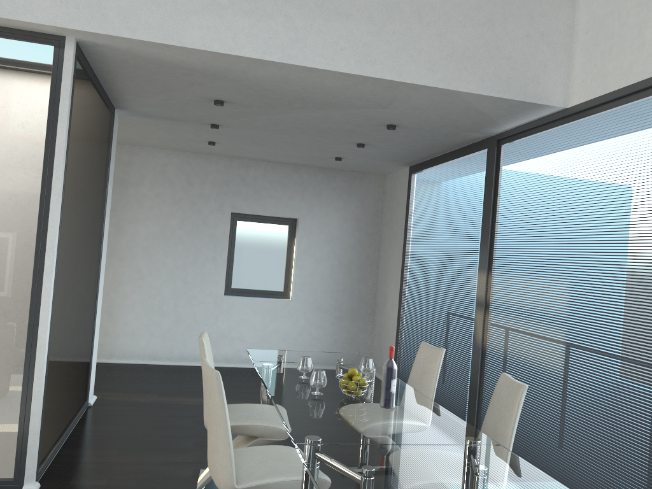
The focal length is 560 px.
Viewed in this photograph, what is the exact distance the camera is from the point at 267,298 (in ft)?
24.8

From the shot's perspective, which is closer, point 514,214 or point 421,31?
point 421,31

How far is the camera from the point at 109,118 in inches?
194

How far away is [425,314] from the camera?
6.10m

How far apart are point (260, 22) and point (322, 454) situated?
2.58m

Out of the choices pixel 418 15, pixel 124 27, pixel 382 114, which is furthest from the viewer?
pixel 382 114

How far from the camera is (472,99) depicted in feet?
13.0

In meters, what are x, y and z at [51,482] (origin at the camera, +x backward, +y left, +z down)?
(-3.45, 1.68, 1.46)

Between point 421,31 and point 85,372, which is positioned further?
point 85,372

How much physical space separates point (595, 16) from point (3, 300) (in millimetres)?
4155

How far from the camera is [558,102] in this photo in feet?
13.0

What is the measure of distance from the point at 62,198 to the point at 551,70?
3.36 meters

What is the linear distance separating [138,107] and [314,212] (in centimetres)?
307

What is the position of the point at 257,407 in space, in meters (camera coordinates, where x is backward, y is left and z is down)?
(-3.75, 0.45, 1.08)

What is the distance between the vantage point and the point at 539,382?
4.04 meters

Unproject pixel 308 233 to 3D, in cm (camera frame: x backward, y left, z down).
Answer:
(-754, 23, -14)

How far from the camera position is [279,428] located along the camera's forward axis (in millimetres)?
3394

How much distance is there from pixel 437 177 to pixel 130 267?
3881 millimetres

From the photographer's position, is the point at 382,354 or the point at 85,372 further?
the point at 382,354

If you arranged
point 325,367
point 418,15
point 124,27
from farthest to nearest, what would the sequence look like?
point 325,367
point 418,15
point 124,27

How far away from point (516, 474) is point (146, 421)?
3504mm

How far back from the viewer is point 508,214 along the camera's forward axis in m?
4.62

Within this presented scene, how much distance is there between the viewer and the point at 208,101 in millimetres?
4614
